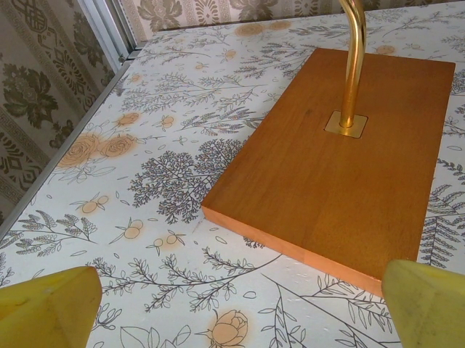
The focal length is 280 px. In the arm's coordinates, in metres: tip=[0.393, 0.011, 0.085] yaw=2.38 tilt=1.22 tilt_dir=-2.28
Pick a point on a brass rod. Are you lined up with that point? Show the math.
Brass rod: pixel (354, 58)
Where the gripper would land if lowered straight down: (258, 334)
Gap right in the image ≈ 0.072 m
Gap up in the image ≈ 0.126 m
Image right, in the arm's axes = (cos(yaw), sin(yaw)) = (cos(2.38), sin(2.38)) = (-0.724, 0.690)
Image up, in the arm's axes = (-sin(yaw), cos(yaw)) = (-0.690, -0.724)
Move = gap right * image right + gap up * image up = 0.072 * (-0.724, 0.690) + 0.126 * (-0.690, -0.724) = (-0.139, -0.042) m
Target = tip + move = (0.393, 0.011) + (-0.139, -0.042) = (0.254, -0.031) m
Length of the move = sqrt((-0.139)^2 + (-0.042)^2) = 0.145 m
Lined up (within 0.02 m)? 0.145 >= 0.02, so no
